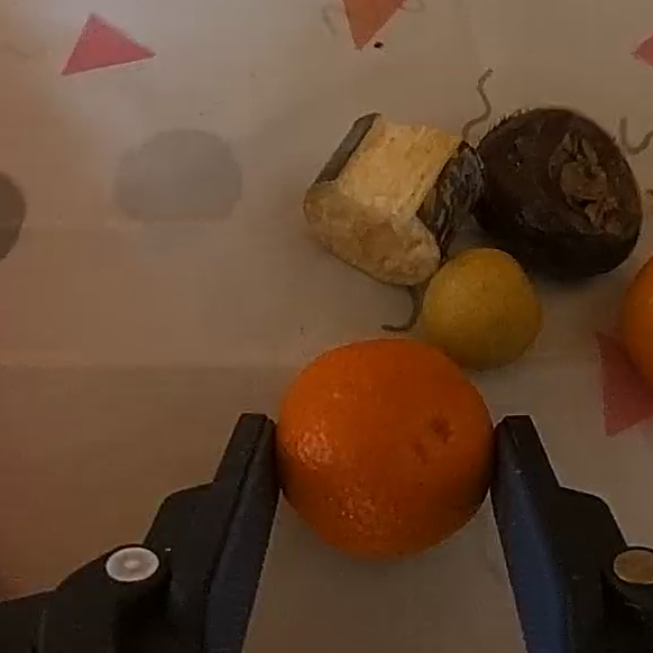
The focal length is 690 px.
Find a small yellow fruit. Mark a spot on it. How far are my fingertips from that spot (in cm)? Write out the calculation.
Where the fingertips would meet: at (380, 431), depth ≈ 13.1 cm
Small yellow fruit: at (484, 313), depth ≈ 13.8 cm
Forward = object depth − fingertip depth = 13.8 − 13.1 = 0.7 cm
Right of the fingertips ≈ 2.1 cm
Down from the fingertips ≈ -2.2 cm
Distance = √(forward² + right² + down²) = √(0.7² + 2.1² + (-2.2)²) = 3.1 cm
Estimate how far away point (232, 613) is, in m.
0.074
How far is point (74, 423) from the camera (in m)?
0.131
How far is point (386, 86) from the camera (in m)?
0.191
